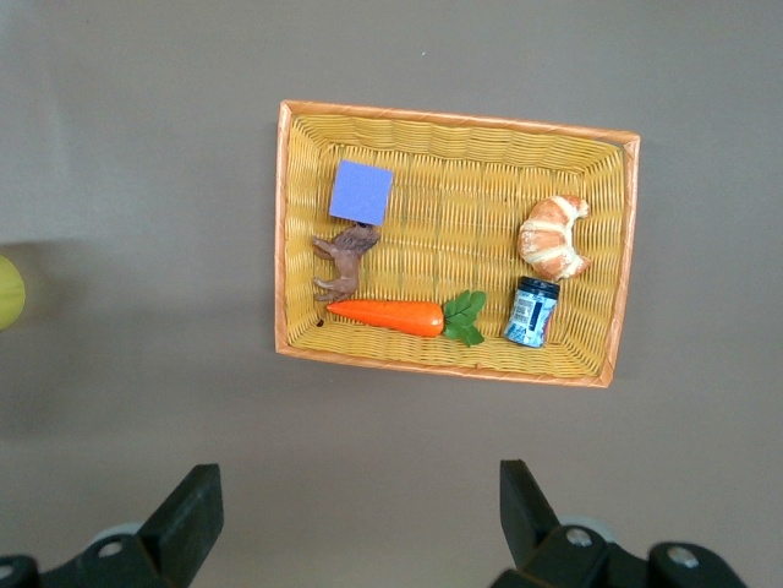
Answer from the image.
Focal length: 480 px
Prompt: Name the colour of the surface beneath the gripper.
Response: Plain grey

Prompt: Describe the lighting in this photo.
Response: Soft, even lighting

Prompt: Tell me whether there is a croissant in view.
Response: Yes, there is a croissant in view.

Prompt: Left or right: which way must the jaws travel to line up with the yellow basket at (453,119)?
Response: right

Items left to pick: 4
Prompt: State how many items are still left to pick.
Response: 4 items

